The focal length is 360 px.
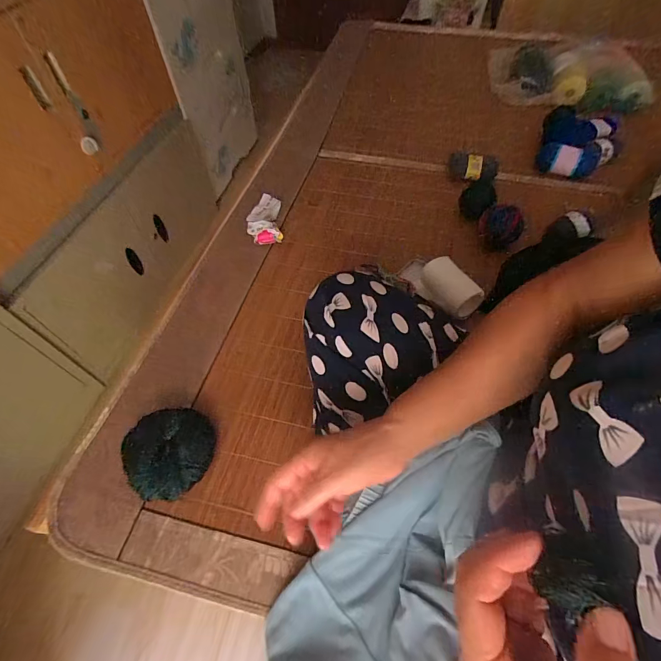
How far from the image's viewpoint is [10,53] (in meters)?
0.736

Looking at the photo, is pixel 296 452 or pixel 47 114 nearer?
pixel 296 452

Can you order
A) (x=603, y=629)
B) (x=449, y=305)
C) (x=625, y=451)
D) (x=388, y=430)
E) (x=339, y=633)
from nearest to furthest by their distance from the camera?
(x=603, y=629) < (x=625, y=451) < (x=388, y=430) < (x=339, y=633) < (x=449, y=305)

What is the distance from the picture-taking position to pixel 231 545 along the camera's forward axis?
0.420 m

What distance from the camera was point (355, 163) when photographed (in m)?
0.859

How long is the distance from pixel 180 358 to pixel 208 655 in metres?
0.608

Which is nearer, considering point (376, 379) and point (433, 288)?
point (376, 379)

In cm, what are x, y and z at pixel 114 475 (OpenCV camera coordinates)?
(-27.8, 18.7, 45.8)

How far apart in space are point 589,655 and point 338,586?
0.255 metres

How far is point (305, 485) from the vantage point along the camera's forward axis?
31.7 centimetres

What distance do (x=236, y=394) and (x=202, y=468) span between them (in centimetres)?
10.8

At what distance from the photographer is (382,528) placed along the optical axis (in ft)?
1.191

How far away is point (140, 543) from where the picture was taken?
422 millimetres

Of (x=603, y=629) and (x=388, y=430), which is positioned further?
(x=388, y=430)

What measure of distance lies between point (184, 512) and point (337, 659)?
0.232 meters

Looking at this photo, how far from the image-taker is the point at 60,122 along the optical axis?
0.848 metres

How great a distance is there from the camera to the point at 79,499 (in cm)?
44.5

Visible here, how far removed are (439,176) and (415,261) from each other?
27.9 cm

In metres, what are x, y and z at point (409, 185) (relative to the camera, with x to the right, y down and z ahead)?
(0.186, -0.340, 0.834)

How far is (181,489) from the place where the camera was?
444 mm

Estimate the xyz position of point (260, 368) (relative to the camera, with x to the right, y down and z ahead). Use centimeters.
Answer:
(-11.0, 5.9, 55.4)

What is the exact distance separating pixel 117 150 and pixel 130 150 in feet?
0.132

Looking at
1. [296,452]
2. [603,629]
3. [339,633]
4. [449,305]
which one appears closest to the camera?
[603,629]
